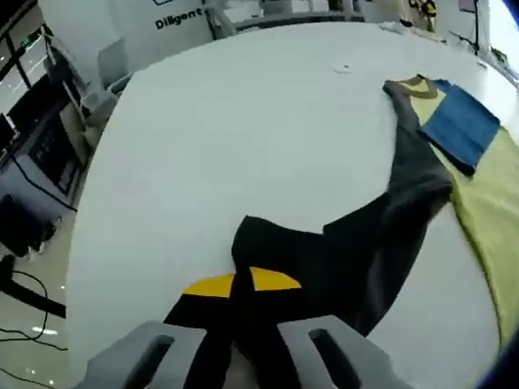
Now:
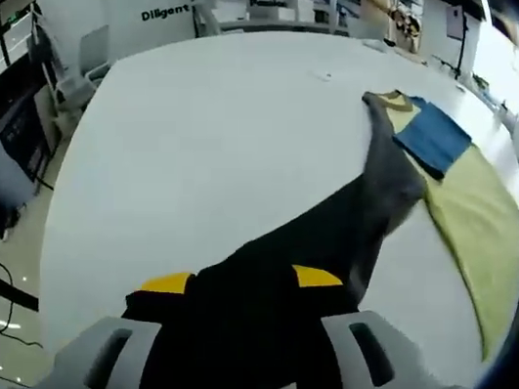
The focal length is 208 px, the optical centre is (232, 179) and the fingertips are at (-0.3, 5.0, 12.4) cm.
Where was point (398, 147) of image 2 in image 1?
[424, 140]
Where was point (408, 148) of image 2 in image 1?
[434, 141]
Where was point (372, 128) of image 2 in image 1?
[396, 121]
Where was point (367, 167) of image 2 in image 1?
[395, 167]
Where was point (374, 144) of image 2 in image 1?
[400, 139]
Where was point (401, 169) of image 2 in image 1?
[428, 167]
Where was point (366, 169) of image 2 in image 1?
[393, 170]
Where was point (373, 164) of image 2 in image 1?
[400, 164]
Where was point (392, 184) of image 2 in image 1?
[420, 185]
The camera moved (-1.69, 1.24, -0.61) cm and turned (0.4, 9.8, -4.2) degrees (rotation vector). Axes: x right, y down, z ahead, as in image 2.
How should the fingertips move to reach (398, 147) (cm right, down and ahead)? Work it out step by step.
In image 1: (424, 140)
Lens distortion: too large to triangulate
Estimated depth ≈ 18.6 cm
Right of the camera ≈ 19.7 cm
Down from the camera ≈ -3.8 cm
From the fingertips = (right, down, depth) - fingertips = (19.7, -3.8, 18.6) - (-0.3, 5.0, 12.4) = (20.0, -8.8, 6.2) cm
Between the fingers? no
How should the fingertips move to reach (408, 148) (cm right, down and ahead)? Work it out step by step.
In image 1: (434, 141)
Lens distortion: too large to triangulate
Estimated depth ≈ 18.2 cm
Right of the camera ≈ 21.2 cm
Down from the camera ≈ -3.7 cm
From the fingertips = (right, down, depth) - fingertips = (21.2, -3.7, 18.2) - (-0.3, 5.0, 12.4) = (21.5, -8.7, 5.8) cm
Between the fingers? no
